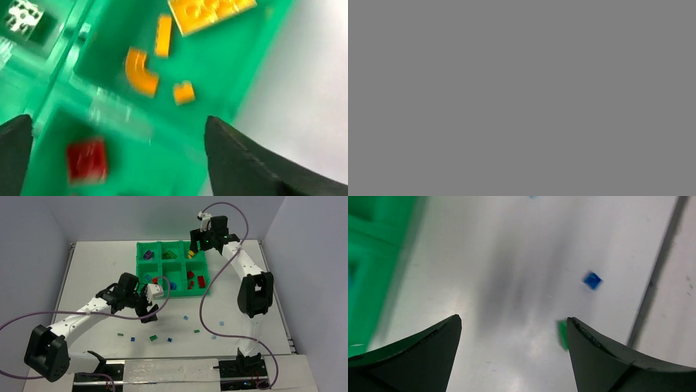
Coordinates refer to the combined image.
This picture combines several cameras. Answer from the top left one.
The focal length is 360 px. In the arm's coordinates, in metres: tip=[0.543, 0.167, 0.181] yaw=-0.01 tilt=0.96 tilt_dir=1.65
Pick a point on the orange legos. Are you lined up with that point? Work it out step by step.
Orange legos: at (213, 1)
Spot straight below the gripper: (140, 118)
Error right in the image ≈ 0.055 m
Error up in the image ≈ 0.095 m
Image right, in the arm's axes = (cos(yaw), sin(yaw)) = (cos(-0.01), sin(-0.01)) = (1.000, -0.010)
Image up, in the arm's axes = (-sin(yaw), cos(yaw)) = (0.010, 1.000)
Move = error right × image right + error up × image up = 0.055 × (1.000, -0.010) + 0.095 × (0.010, 1.000) = (0.056, 0.094) m
Goal = tip + move = (0.543, 0.167) + (0.056, 0.094) = (0.599, 0.261) m
Distance to move = √(0.056² + 0.094²) = 0.109 m
Lined up (within 0.02 m)? 0.109 ≥ 0.02, so no
